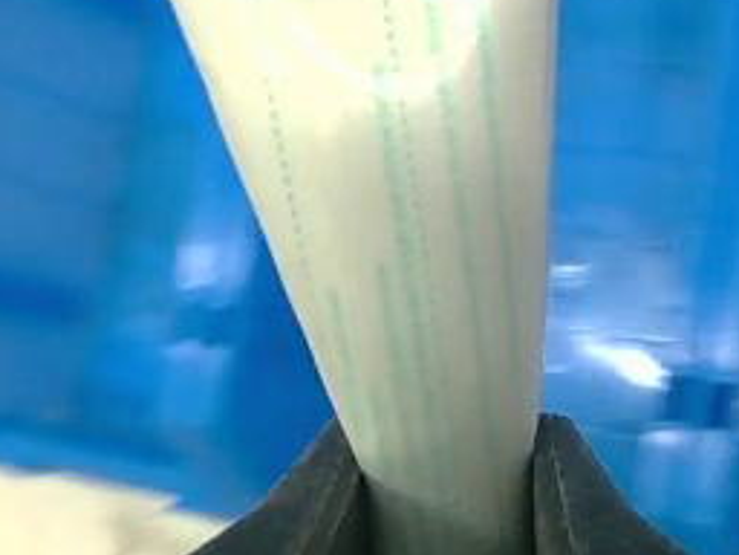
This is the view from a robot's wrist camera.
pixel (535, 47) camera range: 108 millimeters
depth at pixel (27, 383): 490 millimeters
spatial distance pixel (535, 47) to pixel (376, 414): 43 millimeters
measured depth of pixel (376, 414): 124 millimeters
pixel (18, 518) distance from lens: 519 millimeters
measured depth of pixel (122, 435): 485 millimeters
